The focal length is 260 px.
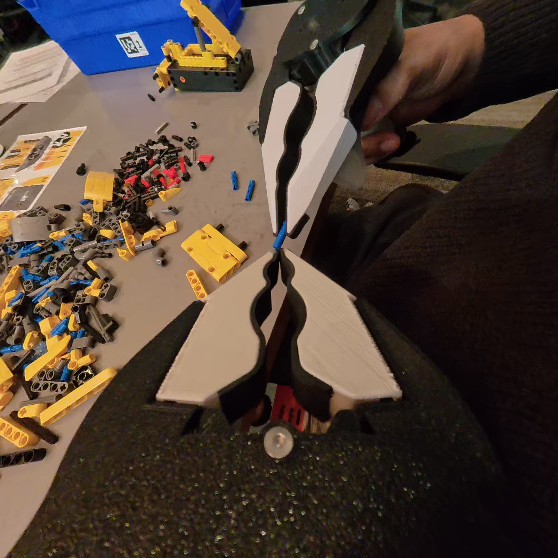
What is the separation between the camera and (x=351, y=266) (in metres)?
0.294

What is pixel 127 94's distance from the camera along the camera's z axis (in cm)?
40.8

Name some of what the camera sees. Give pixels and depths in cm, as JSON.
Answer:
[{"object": "instruction sheet", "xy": [23, 170], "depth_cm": 35.6}, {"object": "yellow-black model", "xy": [206, 63], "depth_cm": 33.6}, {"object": "small blue pin", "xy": [279, 236], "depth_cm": 15.1}, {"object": "blue bin", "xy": [123, 20], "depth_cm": 38.4}]

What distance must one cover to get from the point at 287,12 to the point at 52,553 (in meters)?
0.649

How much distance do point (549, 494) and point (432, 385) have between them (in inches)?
2.96

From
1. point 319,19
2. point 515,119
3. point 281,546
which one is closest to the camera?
point 281,546

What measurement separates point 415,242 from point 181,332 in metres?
0.172

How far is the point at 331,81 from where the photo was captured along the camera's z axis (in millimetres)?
139

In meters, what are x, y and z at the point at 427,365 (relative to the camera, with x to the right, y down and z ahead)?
(0.042, 0.024, 0.072)

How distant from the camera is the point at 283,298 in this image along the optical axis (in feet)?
0.635

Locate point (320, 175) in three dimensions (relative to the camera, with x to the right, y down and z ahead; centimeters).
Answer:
(2.2, -5.5, 13.7)

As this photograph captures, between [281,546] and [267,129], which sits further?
[267,129]

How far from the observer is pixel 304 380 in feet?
0.232

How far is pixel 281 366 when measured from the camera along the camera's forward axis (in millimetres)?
185

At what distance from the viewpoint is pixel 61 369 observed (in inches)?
7.58

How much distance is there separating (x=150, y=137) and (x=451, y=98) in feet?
1.093

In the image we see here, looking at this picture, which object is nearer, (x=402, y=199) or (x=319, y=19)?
(x=319, y=19)

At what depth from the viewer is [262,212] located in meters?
0.238
